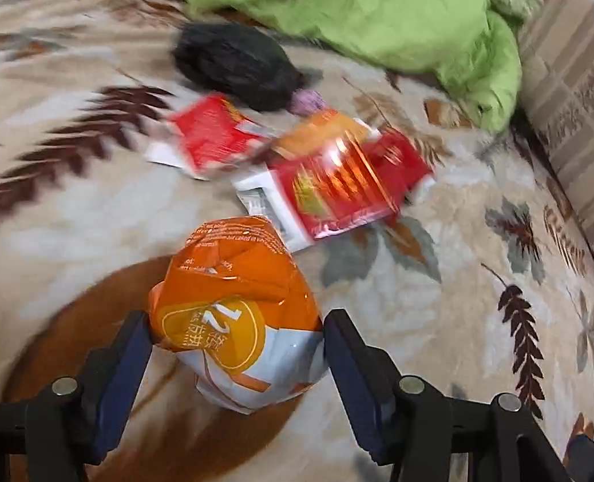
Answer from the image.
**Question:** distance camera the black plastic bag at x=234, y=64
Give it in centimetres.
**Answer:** ~24.8 cm

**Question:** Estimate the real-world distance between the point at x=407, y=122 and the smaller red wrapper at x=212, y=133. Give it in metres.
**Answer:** ~0.292 m

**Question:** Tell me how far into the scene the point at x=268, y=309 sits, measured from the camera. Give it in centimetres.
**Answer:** ~10.7 cm

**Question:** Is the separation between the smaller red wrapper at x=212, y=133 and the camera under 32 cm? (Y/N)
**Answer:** Y

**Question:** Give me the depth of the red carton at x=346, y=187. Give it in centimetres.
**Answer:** ~24.2 cm

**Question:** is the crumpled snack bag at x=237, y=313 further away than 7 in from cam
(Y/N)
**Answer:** N

